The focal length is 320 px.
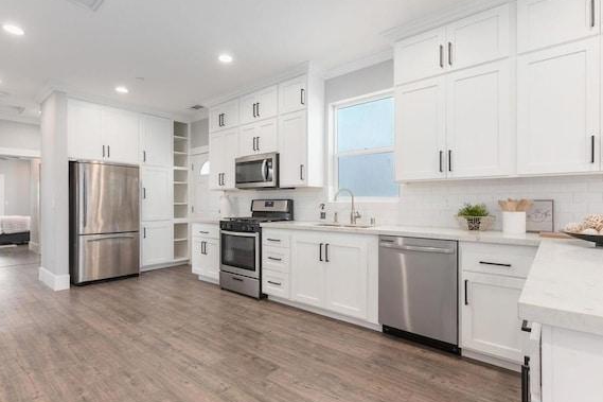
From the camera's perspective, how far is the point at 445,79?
9.12 ft

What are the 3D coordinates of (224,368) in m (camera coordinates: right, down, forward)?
(-0.56, 1.20, 2.29)

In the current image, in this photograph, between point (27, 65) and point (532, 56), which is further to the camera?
point (27, 65)

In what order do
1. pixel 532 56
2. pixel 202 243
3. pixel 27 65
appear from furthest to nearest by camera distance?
1. pixel 202 243
2. pixel 27 65
3. pixel 532 56

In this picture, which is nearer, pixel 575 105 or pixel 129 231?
pixel 575 105

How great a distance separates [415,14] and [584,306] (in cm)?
276

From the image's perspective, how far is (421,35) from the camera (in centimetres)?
291

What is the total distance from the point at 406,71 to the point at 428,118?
0.50 metres

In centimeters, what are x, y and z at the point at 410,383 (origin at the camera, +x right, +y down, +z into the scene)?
(70, 118, 213)

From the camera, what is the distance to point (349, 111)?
13.0ft

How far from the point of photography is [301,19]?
2845 millimetres

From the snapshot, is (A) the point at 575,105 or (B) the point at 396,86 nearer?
(A) the point at 575,105

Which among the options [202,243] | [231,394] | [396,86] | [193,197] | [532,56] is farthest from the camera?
[193,197]

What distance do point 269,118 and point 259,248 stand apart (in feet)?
5.52

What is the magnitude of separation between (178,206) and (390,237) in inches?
185

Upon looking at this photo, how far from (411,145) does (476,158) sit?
54 cm

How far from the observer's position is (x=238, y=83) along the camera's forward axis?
172 inches

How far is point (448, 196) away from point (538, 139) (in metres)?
0.87

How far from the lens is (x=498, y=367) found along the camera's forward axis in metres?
2.36

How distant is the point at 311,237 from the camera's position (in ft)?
11.2

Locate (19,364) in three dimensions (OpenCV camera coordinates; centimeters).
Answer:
(-208, 120, 230)

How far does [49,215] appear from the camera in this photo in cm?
454

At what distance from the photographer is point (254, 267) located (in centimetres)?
395
